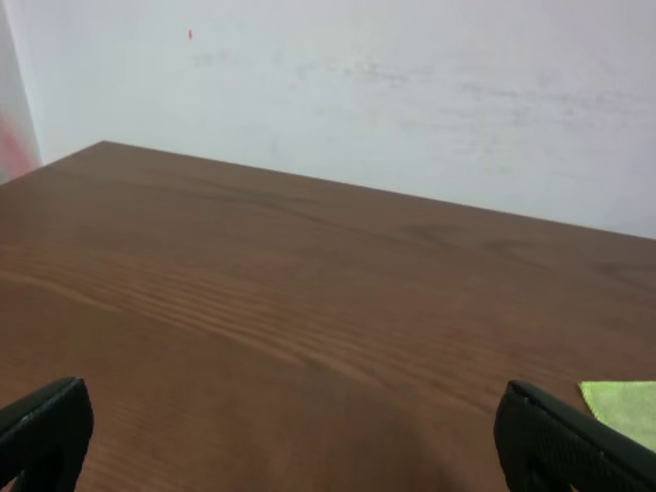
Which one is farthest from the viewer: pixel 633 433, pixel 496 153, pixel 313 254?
pixel 496 153

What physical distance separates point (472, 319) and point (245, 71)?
1.533ft

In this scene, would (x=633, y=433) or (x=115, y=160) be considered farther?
(x=115, y=160)

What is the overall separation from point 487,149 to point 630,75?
0.17 meters

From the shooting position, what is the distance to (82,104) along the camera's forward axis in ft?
2.41

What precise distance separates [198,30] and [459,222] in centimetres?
45.5

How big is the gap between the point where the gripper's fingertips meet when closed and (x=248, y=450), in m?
0.20

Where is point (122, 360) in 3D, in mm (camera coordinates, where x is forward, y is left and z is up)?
(317, 153, -85)

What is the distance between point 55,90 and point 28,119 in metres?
0.09

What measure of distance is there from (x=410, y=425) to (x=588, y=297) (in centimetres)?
25.7

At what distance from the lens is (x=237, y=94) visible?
65.7cm

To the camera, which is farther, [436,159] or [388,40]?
[436,159]

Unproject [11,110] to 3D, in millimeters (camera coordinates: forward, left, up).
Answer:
(728, 554, 239)

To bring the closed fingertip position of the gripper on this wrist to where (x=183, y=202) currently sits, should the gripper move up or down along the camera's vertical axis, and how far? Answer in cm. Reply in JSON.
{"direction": "up", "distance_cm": 8.8}

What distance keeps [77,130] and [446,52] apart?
0.63 metres

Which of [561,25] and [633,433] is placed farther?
[561,25]

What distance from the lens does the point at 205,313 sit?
14.61 inches

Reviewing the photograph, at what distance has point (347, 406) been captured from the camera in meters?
0.31

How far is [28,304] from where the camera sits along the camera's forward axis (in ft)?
1.17

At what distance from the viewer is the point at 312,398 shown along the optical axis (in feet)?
1.01

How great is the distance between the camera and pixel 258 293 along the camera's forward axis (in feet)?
1.32

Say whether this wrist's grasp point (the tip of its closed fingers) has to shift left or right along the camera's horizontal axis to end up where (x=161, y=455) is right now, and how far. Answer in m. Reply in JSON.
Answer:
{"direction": "left", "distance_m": 0.091}

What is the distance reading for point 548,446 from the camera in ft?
0.26

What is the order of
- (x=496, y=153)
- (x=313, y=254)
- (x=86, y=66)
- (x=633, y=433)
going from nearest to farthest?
(x=633, y=433), (x=313, y=254), (x=496, y=153), (x=86, y=66)

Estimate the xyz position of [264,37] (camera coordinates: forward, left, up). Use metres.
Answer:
(0.610, 0.089, 0.290)

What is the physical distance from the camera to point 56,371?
301 millimetres

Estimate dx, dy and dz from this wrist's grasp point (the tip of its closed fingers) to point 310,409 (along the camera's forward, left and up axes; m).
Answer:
(0.205, 0.003, -0.077)
